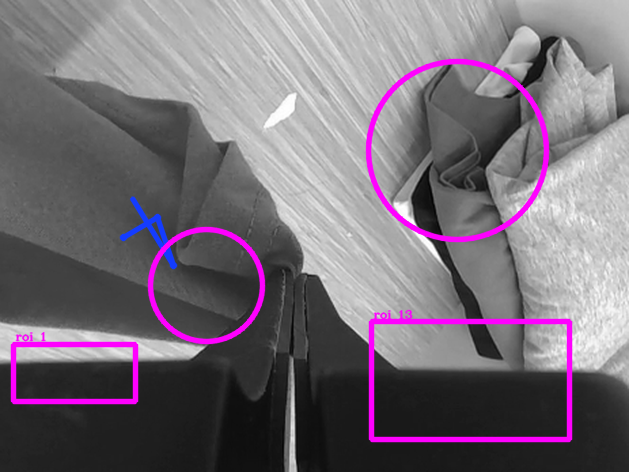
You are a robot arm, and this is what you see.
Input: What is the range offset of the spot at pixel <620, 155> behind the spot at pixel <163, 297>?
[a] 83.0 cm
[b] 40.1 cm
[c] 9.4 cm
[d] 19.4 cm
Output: d
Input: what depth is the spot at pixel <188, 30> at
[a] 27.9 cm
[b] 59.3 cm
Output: a
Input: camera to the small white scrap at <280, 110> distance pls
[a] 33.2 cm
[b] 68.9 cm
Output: a
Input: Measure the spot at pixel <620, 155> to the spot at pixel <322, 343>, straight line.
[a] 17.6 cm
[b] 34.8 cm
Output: b
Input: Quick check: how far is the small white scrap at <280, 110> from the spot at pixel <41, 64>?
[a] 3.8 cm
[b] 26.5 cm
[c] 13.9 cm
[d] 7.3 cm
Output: c
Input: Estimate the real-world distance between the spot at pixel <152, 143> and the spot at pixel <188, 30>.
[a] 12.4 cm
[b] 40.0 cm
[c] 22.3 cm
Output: a
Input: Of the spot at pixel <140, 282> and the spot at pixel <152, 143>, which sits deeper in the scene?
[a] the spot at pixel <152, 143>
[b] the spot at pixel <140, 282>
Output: a
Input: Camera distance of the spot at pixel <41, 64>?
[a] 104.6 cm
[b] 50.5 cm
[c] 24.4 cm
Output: c
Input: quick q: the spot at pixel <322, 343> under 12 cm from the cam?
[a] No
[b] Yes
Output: b
